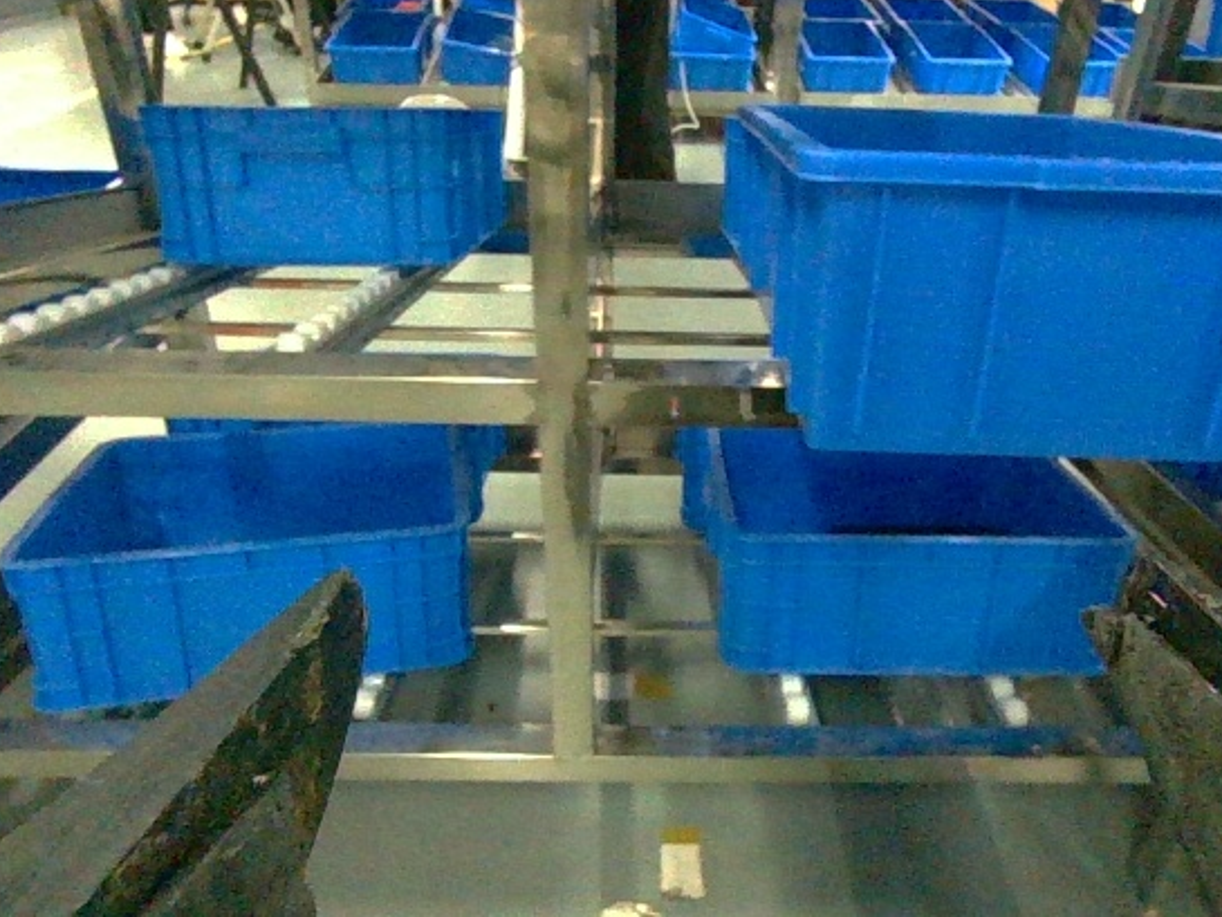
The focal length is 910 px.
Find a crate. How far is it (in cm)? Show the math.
Pixel: (258, 187)
Endpoints: (322, 264), (324, 109)
Apparent span = sqrt((324 - 322)**2 + (264 - 109)**2) = 155 px
True span ~ 15.2 cm
Depth = focal length * true span / apparent span = 910 * 15.2 / 155 = 89.2 cm
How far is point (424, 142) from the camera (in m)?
0.90
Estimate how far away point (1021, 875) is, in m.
1.06
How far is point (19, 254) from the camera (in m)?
1.02
